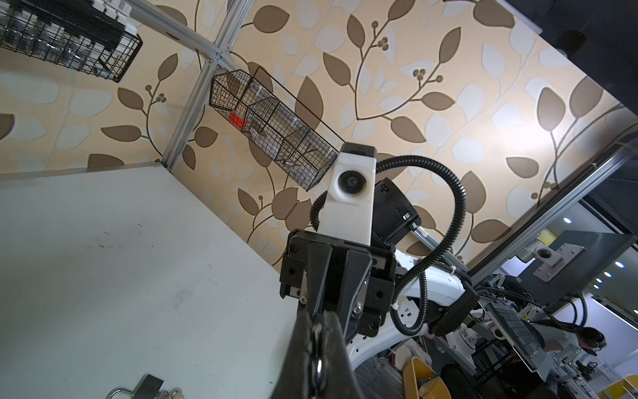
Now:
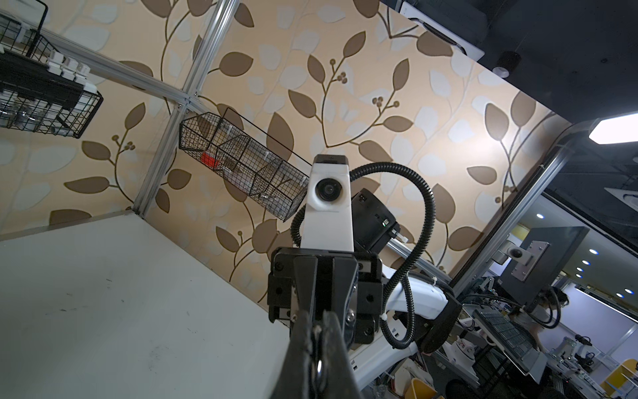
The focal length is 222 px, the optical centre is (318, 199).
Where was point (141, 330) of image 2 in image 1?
[168, 273]
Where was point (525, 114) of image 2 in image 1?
[587, 103]
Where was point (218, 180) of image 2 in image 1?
[244, 142]
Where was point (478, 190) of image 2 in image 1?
[514, 182]
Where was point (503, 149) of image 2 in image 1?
[552, 141]
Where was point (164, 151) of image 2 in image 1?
[193, 106]
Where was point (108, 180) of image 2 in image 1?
[140, 130]
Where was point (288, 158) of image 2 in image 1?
[316, 127]
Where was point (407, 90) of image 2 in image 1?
[454, 64]
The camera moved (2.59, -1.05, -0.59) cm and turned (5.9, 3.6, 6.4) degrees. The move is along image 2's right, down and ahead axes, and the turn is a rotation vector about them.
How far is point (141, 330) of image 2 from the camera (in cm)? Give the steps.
In image 1: (168, 273)
Lens distortion: small, but non-square pixels can throw off triangulation
Depth by eye ≈ 48.5 cm
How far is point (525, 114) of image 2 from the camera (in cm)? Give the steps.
In image 1: (587, 103)
Lens distortion: small, but non-square pixels can throw off triangulation
Depth by eye ≈ 61.1 cm
